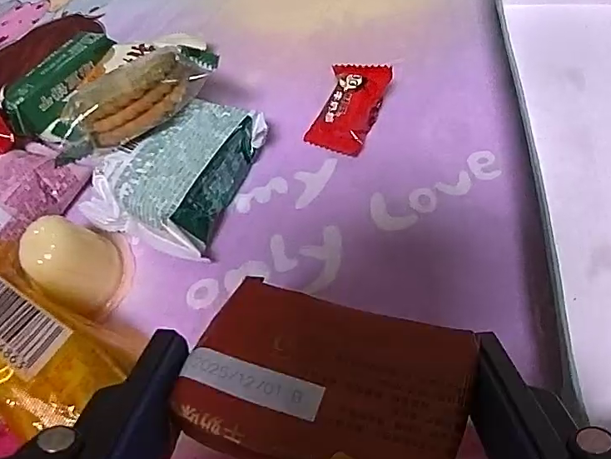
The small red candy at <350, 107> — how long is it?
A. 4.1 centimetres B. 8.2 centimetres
A
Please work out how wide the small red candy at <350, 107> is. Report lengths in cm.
2.2 centimetres.
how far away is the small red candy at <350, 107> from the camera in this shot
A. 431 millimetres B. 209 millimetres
B
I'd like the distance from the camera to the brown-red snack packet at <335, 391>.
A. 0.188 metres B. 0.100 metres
B
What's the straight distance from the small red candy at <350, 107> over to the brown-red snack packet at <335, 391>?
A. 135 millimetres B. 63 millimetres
A
